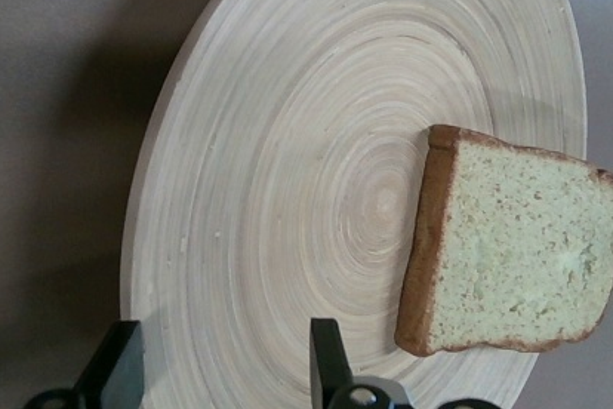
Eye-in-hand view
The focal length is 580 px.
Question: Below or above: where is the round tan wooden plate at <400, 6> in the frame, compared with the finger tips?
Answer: above

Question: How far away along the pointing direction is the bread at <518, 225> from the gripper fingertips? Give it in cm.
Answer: 12.6 cm

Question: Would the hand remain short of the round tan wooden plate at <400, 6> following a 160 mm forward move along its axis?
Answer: no

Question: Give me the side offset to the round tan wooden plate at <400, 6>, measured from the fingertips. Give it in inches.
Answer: 2.7 in right

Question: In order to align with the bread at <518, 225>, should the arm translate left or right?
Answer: right

